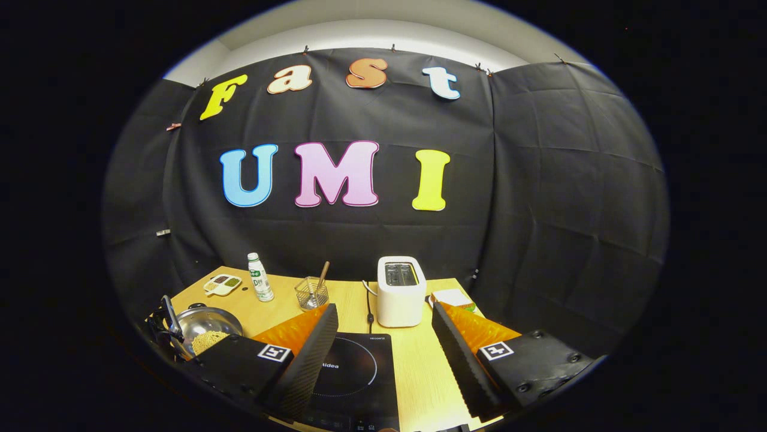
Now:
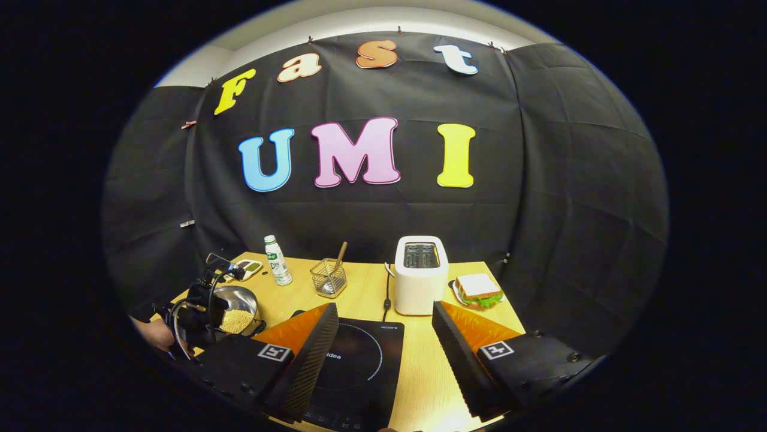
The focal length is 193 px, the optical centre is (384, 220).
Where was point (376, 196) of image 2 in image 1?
[354, 217]
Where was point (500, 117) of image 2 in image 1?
[474, 143]
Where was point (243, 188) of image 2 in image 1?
[222, 202]
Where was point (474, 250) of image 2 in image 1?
[445, 268]
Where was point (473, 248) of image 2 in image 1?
[444, 266]
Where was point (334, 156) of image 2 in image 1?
[315, 176]
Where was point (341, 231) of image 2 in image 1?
[320, 250]
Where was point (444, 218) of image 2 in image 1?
[417, 239]
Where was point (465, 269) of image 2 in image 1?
[439, 285]
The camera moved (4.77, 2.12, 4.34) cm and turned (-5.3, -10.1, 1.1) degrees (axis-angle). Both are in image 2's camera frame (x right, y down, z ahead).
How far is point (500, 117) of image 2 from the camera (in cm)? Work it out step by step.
In image 1: (474, 143)
Lens distortion: too large to triangulate
Depth ≈ 66.2 cm
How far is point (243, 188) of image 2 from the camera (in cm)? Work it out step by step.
In image 1: (222, 202)
Lens distortion: too large to triangulate
Depth ≈ 79.4 cm
